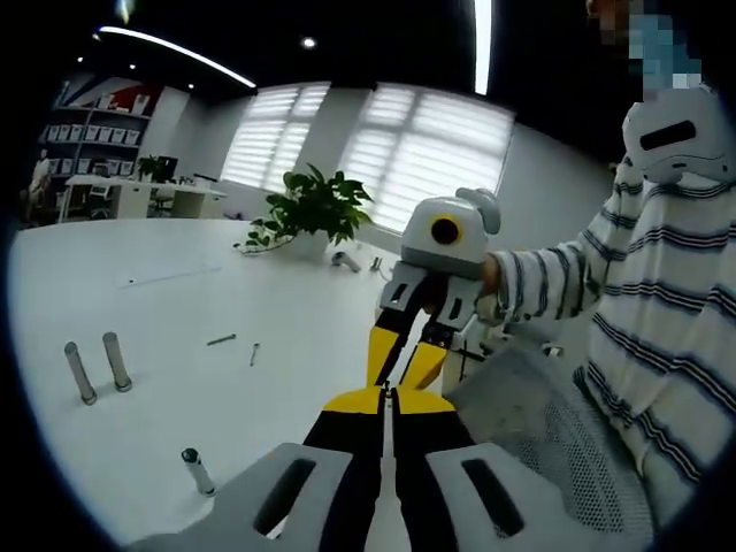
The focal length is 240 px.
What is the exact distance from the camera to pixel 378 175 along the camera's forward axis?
2514 mm

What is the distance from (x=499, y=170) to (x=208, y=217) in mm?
3547

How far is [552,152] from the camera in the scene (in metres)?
1.906

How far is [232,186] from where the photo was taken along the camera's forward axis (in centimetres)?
312.7

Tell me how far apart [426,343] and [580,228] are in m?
2.762

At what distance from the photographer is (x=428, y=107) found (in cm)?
225.0

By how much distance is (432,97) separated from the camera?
220.7 cm

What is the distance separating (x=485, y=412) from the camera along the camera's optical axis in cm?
27.9

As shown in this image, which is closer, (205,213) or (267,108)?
(205,213)

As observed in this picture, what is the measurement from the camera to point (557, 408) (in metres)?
0.196

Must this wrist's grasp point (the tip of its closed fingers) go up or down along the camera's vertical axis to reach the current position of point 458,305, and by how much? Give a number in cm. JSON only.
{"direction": "up", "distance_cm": 3.9}

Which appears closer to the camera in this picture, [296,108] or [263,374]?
[263,374]

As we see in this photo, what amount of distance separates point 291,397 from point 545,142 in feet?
9.836

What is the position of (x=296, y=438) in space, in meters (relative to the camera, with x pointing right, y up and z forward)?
(-0.093, -0.165, 0.204)

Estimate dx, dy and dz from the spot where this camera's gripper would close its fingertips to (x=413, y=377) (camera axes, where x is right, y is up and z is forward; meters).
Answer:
(0.014, -0.002, 0.028)

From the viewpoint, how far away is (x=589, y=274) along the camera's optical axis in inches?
10.64

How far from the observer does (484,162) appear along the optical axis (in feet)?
7.224

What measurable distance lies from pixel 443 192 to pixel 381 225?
2.467 feet

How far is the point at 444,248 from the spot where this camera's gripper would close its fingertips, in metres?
0.130

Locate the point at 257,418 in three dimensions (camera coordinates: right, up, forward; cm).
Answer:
(-13.8, -14.8, 20.7)

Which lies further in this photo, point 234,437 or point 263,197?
point 263,197

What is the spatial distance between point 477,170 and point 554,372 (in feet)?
8.158

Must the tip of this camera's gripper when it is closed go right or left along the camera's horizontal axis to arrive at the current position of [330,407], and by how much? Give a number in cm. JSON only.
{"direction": "left", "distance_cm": 2.5}

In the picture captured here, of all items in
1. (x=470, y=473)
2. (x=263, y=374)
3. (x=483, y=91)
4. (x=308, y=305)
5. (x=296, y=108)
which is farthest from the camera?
(x=296, y=108)

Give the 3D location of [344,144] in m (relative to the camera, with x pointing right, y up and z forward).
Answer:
(-0.482, 1.636, 2.562)

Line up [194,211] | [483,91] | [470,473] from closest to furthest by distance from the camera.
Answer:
[470,473] < [483,91] < [194,211]

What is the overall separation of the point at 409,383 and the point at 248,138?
4.350m
